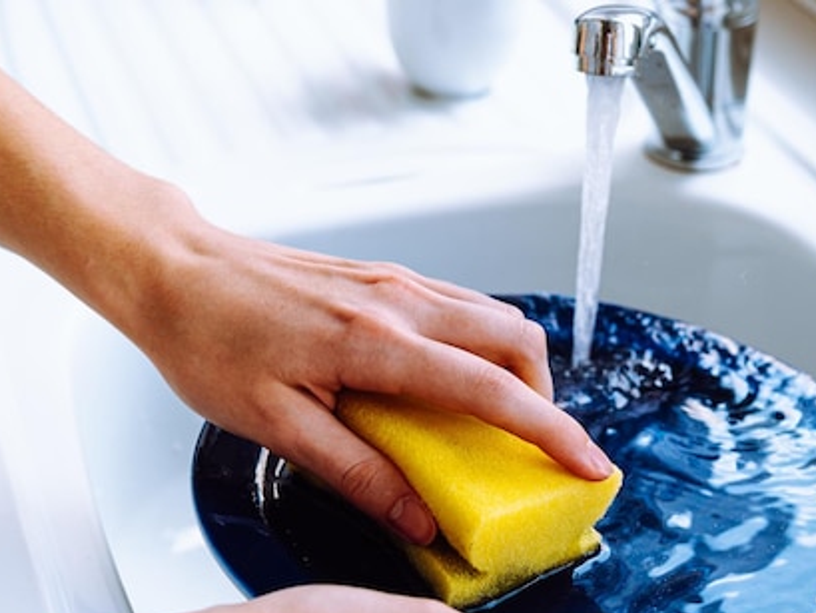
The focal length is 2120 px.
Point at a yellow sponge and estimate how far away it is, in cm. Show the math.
Location: (481, 496)
Opposite edges: (342, 398), (575, 560)
Span in pixels = √((575 − 342)² + (560 − 398)²) = 284 px
True span ≈ 9.7 cm
Distance from the camera = focal length × true span / span in pixels = 2120 × 9.7 / 284 = 72.4 cm
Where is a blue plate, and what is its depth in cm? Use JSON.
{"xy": [685, 530], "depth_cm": 77.4}
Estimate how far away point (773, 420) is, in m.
0.830
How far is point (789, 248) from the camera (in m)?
0.965
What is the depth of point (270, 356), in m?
0.756
